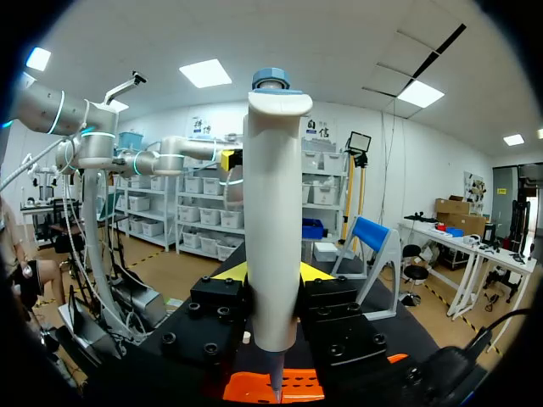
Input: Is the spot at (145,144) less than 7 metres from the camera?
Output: yes
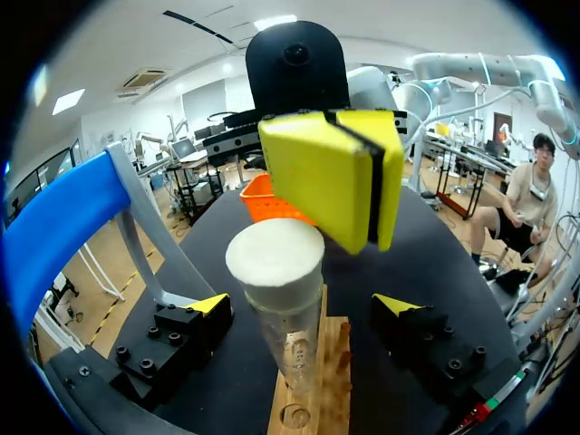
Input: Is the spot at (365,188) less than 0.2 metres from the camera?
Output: yes
